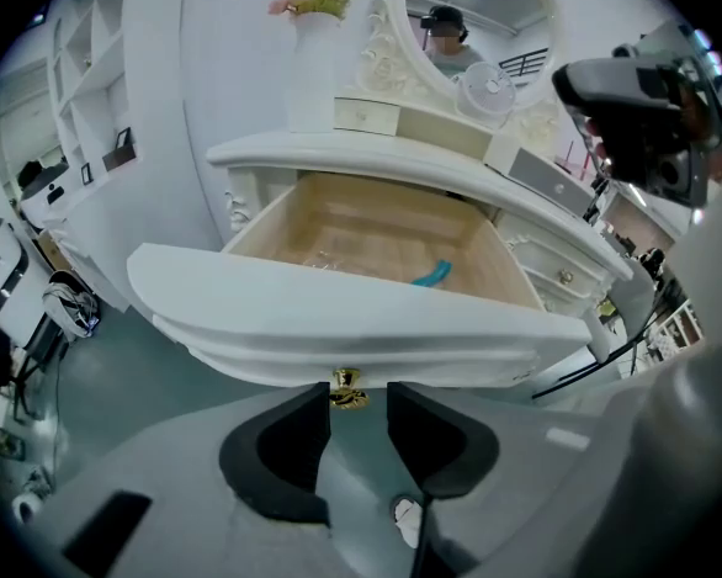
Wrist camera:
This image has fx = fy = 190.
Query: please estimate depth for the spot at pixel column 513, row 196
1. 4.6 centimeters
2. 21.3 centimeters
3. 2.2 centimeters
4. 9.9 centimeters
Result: 2.
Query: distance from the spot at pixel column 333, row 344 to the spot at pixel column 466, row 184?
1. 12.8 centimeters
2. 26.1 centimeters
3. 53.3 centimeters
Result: 2.
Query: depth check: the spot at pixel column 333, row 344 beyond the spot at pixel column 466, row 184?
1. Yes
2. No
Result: 2.
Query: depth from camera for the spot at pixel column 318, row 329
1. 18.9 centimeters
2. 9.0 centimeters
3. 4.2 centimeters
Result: 2.
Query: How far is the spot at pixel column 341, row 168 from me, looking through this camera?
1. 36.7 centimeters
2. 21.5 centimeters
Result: 2.
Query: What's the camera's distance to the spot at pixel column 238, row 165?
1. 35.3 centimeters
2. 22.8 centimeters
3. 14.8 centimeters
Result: 2.
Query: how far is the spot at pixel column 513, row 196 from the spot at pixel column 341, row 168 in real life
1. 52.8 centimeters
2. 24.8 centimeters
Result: 2.
